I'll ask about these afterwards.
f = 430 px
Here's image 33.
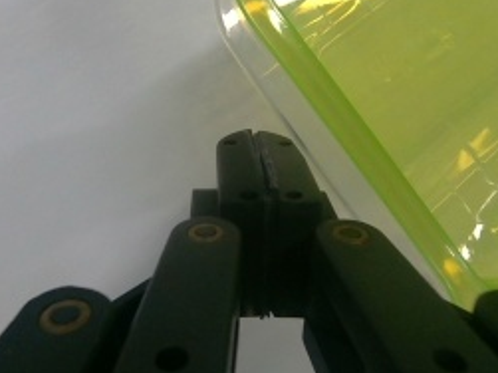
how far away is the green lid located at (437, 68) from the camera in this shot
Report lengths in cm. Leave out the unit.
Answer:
16.2
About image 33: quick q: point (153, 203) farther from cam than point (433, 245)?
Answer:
Nope.
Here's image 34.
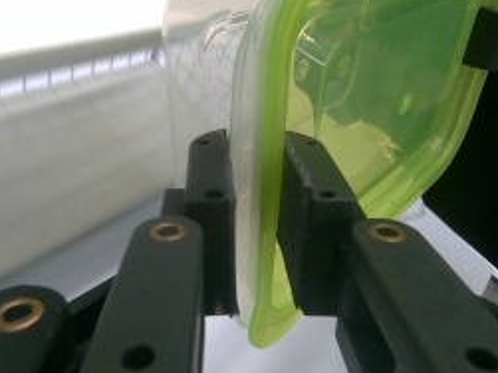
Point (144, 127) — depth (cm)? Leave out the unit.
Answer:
43.6
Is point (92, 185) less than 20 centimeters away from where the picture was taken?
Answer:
Nope.
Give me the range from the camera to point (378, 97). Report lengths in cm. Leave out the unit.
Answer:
19.9
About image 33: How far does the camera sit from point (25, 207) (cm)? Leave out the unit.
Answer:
12.3
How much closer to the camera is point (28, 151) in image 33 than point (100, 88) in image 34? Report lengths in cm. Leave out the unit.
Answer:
32.0
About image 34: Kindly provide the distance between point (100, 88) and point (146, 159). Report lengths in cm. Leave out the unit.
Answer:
10.0
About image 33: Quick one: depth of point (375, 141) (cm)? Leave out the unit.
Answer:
15.2
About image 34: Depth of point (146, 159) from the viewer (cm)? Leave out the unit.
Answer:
41.4
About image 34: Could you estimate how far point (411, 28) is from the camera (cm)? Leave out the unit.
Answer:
18.3
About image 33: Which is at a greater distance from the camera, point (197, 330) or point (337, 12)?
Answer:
point (337, 12)
